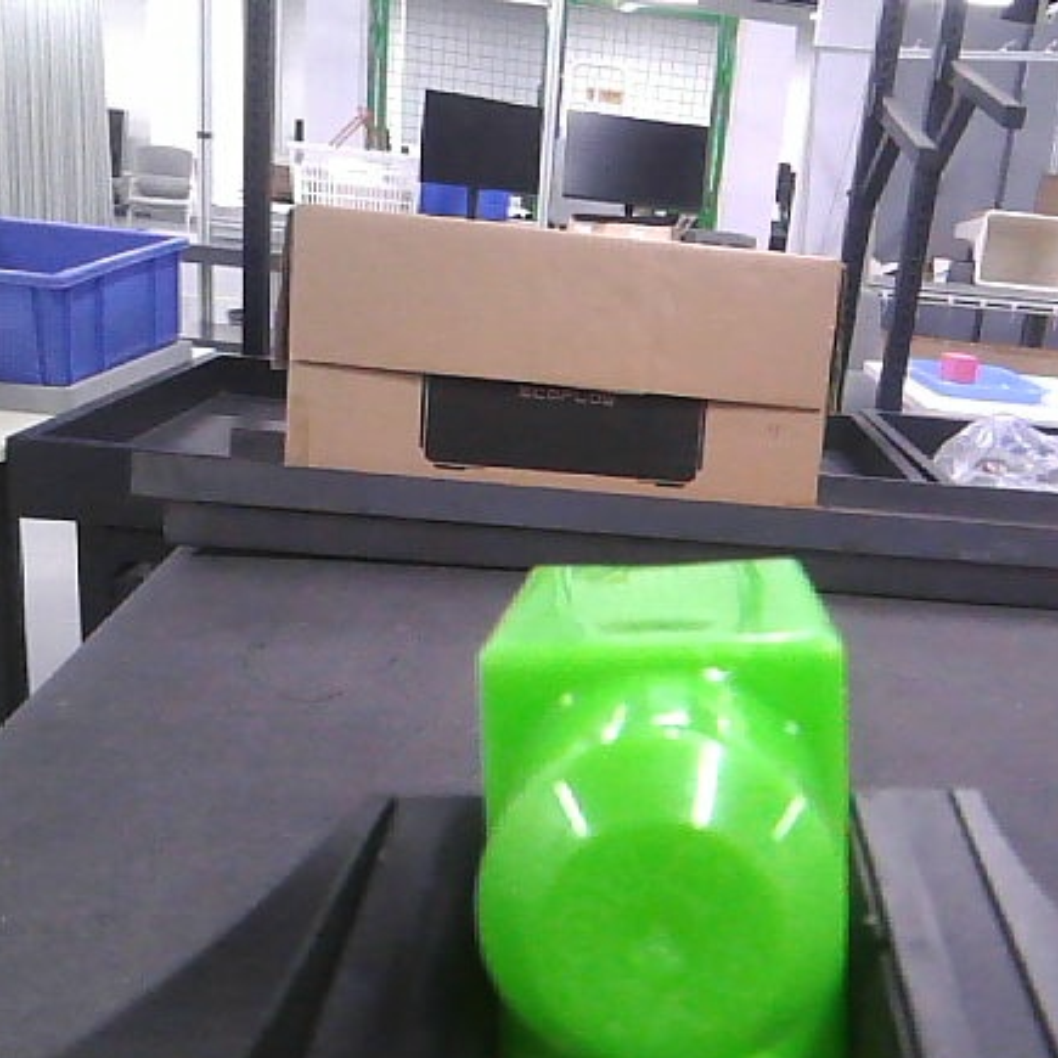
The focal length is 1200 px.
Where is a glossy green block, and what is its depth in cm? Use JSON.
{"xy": [660, 728], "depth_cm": 8.8}
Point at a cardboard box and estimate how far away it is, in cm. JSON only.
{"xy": [555, 356], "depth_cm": 99.0}
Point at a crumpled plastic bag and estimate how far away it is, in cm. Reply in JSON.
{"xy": [1022, 453], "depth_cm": 174.7}
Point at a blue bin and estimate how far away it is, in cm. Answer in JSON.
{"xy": [37, 293], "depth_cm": 144.1}
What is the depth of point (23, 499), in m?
1.32
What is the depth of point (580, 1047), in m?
0.09
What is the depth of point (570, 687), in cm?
9.4
